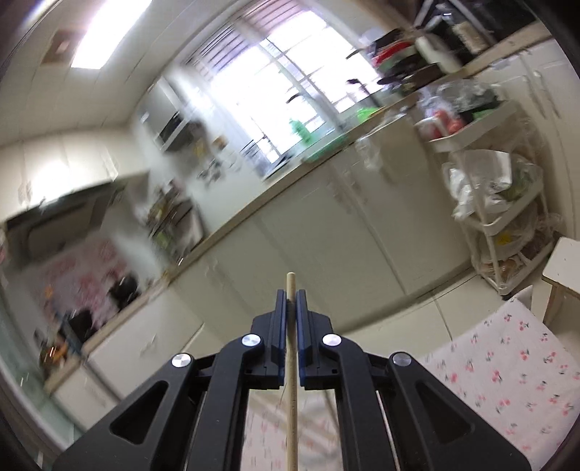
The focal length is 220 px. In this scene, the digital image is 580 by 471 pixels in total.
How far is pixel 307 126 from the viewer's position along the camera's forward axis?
1.299 meters

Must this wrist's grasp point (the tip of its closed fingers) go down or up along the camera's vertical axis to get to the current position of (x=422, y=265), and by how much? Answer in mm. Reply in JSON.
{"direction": "down", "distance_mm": 57}

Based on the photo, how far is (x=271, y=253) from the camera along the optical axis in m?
0.978

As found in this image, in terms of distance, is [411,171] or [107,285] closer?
[411,171]

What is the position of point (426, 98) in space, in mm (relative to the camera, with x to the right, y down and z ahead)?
(425, -453, 495)

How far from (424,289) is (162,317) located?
136.8 cm

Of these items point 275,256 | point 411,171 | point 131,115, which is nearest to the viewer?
point 411,171

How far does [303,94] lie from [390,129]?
976mm

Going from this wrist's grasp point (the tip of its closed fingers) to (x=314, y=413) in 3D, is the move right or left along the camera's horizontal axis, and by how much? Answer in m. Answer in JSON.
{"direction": "right", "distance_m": 0.036}

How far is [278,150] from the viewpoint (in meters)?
1.454

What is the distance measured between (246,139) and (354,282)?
114.2cm

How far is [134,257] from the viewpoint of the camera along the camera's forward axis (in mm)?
1566

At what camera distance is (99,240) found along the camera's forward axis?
4.342ft

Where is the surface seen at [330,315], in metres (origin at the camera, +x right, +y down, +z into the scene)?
(0.190, 0.354, 1.038)

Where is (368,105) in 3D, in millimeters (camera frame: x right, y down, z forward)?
(479, -861, 1147)

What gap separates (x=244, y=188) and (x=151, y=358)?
1217 mm

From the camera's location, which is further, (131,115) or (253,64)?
(131,115)

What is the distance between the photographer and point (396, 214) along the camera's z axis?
774mm

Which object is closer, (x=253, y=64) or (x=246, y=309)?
(x=246, y=309)

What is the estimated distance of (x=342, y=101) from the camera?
3.964 feet

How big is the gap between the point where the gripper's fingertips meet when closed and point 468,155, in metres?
0.661

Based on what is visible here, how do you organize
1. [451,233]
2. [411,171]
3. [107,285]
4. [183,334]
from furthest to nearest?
[107,285]
[183,334]
[451,233]
[411,171]

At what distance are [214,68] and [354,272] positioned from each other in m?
1.832

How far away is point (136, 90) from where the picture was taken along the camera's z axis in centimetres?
123.3

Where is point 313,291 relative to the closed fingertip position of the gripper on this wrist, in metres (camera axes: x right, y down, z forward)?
(0.098, 0.184, 0.872)

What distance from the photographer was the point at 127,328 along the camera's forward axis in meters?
0.846

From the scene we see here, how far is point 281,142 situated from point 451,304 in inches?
54.70
